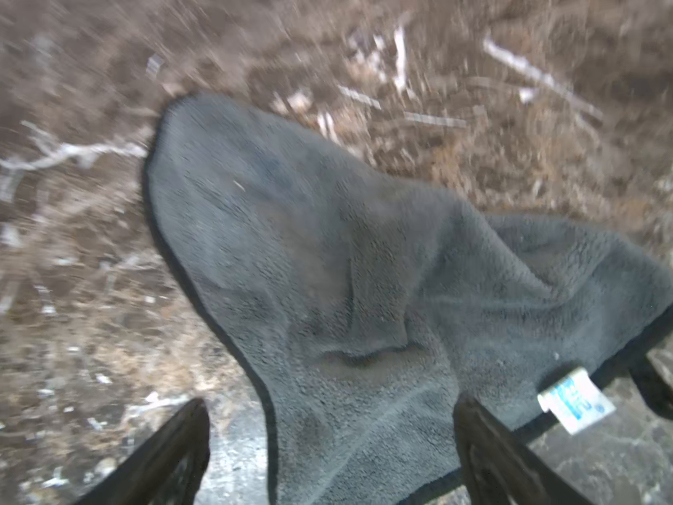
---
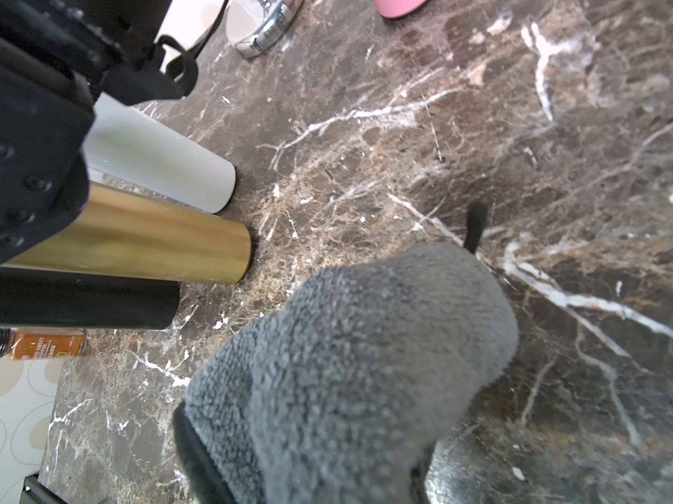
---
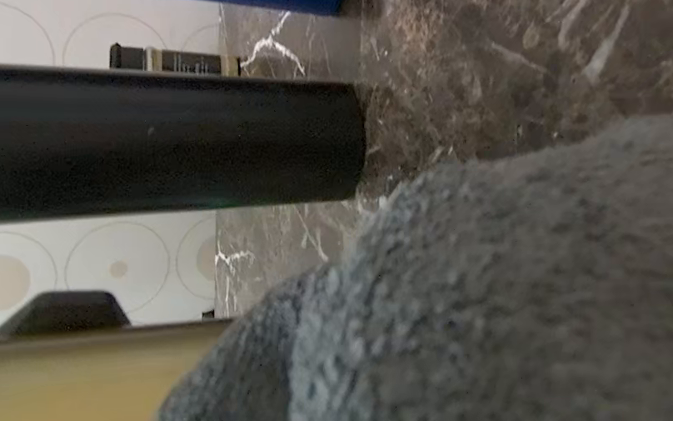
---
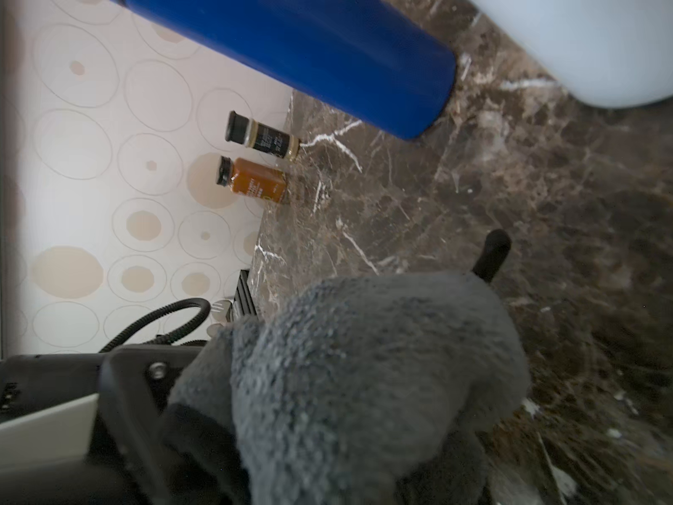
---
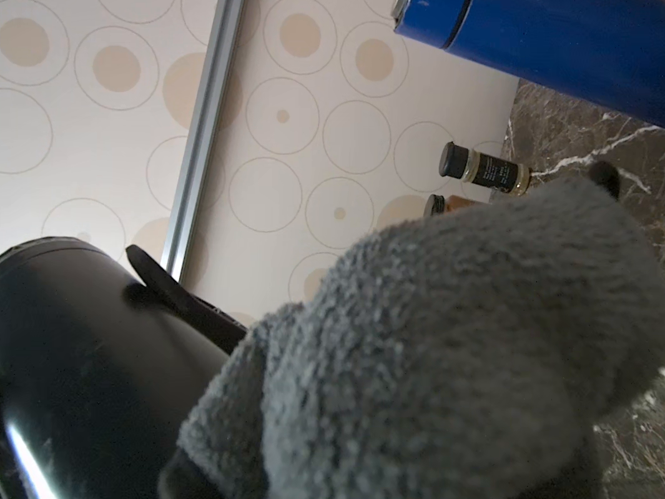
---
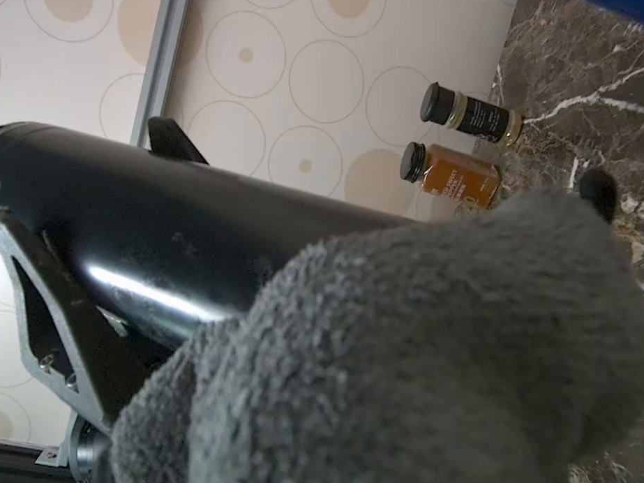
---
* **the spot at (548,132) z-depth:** 17.5 inches
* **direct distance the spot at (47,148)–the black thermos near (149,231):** 2.8 inches
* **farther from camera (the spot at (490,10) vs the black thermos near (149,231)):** the spot at (490,10)
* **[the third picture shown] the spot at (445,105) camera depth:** 8.8 inches
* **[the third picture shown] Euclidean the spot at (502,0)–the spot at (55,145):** 7.4 inches
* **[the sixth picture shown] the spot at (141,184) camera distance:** 6.5 inches
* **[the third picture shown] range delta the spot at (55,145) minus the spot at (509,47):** 2.9 inches
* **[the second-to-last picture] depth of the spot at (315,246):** 26.0 inches
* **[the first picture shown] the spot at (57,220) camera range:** 7.6 inches
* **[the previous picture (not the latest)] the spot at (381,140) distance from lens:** 24.7 inches
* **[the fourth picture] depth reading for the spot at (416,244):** 8.2 inches
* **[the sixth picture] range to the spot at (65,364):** 7.8 inches
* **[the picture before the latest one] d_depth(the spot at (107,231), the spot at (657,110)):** 17.7 inches
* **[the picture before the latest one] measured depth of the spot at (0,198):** 25.6 inches
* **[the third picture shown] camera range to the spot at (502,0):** 7.3 inches
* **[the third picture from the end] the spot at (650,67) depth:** 3.9 inches
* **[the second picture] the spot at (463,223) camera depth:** 7.2 inches
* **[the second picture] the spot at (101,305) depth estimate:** 11.6 inches
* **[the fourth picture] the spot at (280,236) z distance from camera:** 18.1 inches
